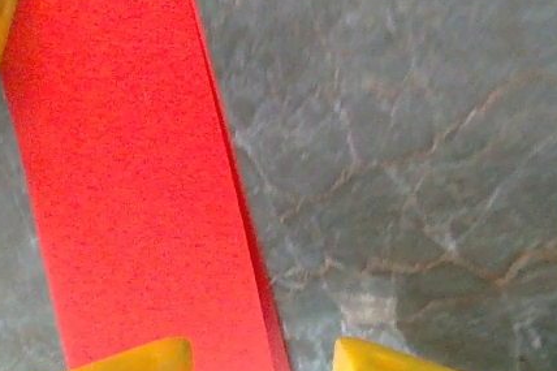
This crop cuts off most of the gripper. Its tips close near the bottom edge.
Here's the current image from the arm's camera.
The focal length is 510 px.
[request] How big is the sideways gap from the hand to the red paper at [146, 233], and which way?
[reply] left by 0.033 metres
